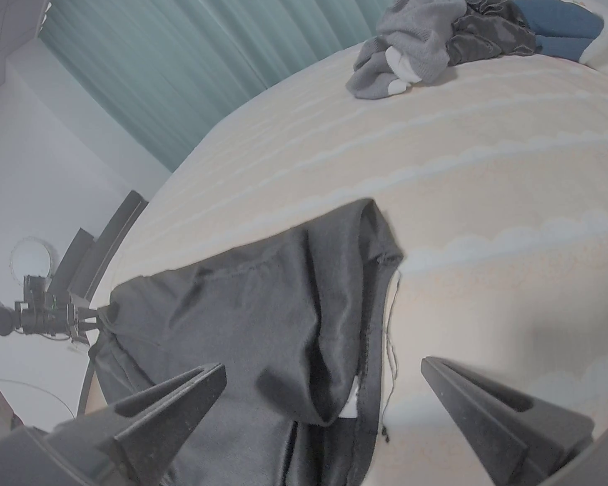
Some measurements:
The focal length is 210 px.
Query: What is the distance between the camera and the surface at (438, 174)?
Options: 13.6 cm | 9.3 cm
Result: 13.6 cm
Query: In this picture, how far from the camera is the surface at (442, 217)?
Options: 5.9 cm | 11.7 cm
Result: 11.7 cm
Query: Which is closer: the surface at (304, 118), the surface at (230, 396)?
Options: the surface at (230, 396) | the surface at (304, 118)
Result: the surface at (230, 396)
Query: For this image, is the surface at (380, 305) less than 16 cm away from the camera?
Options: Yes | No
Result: Yes
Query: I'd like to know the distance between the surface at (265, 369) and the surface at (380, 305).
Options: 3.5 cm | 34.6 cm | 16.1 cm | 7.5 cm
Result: 7.5 cm
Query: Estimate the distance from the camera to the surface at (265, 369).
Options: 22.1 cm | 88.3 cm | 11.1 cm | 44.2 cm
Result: 11.1 cm
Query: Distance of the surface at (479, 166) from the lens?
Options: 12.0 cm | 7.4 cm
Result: 12.0 cm
